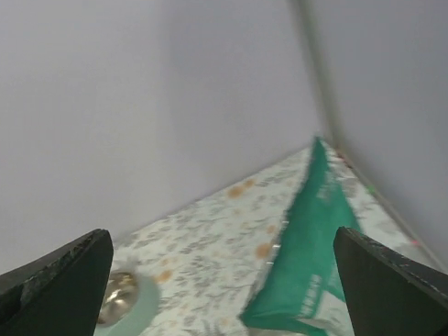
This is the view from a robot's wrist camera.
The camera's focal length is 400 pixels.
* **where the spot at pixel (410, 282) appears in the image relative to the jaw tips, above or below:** Below.
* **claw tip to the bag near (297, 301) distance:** 24.6 cm.
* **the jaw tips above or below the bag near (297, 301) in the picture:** Above.
